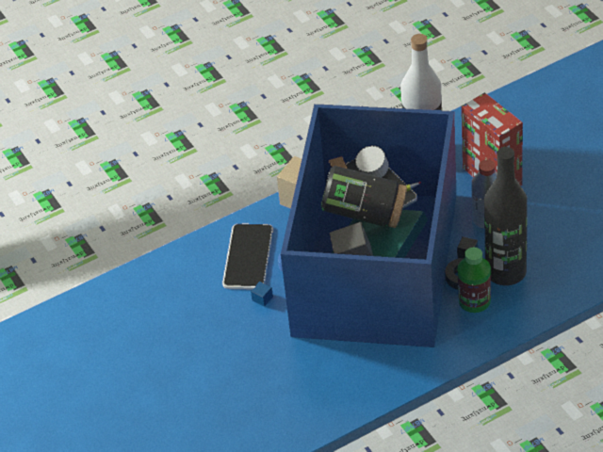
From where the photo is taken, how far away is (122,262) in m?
4.888

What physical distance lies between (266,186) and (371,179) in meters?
1.538

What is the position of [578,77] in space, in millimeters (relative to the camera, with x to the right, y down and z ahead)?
(555, -298, 3963)

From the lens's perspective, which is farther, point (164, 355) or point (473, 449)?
point (473, 449)

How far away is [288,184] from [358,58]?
1676 millimetres

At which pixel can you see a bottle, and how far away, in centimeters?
[506,223], 347.5 centimeters

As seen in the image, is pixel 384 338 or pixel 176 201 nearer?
pixel 384 338

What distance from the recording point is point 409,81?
3.679 metres

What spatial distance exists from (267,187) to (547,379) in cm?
93.8

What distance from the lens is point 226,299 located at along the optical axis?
3621 mm

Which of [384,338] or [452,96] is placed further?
[452,96]

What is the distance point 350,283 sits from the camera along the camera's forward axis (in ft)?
11.207

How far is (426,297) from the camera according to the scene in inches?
134.24

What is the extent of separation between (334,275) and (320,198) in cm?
35.8

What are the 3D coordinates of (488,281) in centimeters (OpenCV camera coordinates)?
(33.3, 9.8, 351.2)

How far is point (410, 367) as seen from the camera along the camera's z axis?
3477 mm

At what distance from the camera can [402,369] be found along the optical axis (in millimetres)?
3476

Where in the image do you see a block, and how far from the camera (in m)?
[262, 294], 3.586 m

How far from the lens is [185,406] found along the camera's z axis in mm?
3455
